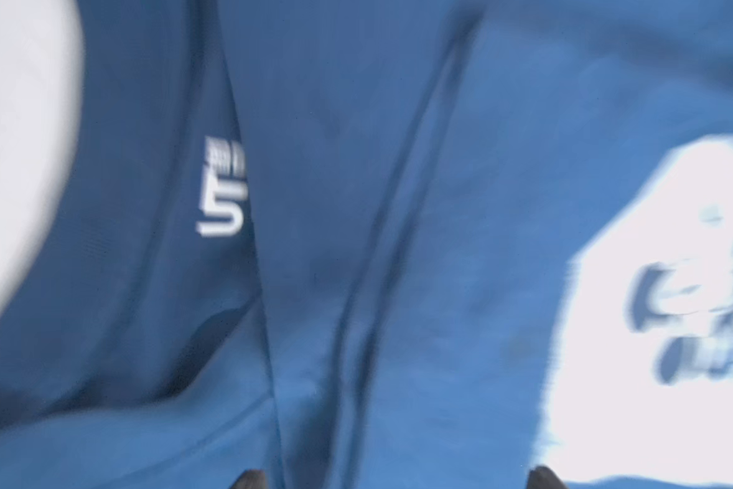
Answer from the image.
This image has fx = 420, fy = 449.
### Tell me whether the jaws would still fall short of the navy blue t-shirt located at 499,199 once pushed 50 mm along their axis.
Yes.

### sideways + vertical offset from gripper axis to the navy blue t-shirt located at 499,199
Right: 48 mm and up: 31 mm.

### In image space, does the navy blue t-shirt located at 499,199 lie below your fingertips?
No.

